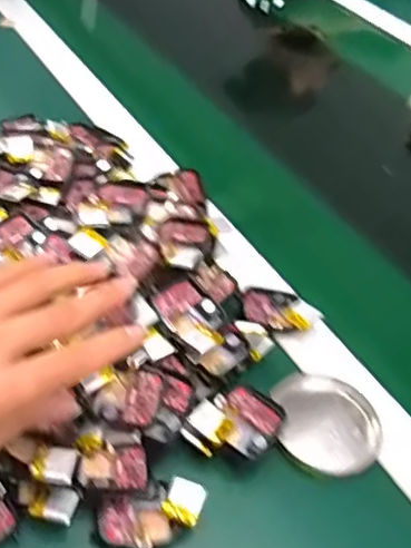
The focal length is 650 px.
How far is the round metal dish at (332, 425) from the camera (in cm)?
39.4
